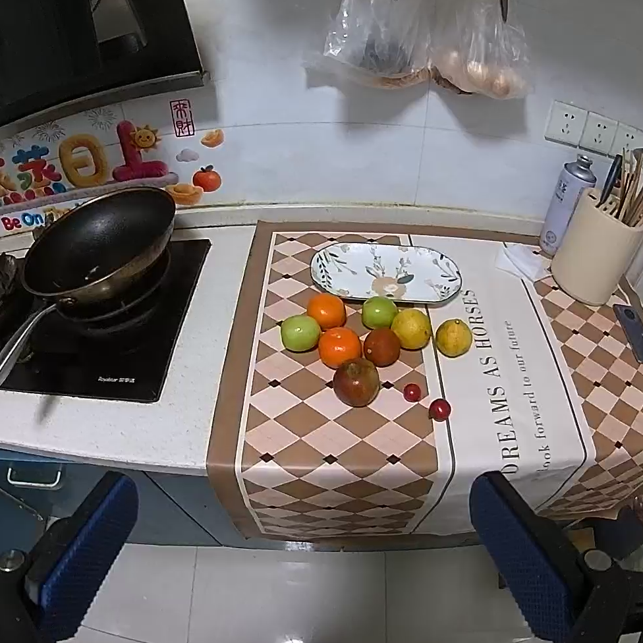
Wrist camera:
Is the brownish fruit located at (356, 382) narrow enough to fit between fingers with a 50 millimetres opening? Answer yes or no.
no
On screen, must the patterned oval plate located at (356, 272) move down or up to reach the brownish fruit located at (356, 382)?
down
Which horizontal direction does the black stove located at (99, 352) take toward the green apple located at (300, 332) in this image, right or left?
right
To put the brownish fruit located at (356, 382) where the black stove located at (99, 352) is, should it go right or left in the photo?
left
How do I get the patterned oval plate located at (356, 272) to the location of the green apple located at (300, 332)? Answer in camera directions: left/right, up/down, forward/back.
101 millimetres left, then 118 millimetres down, then 124 millimetres back
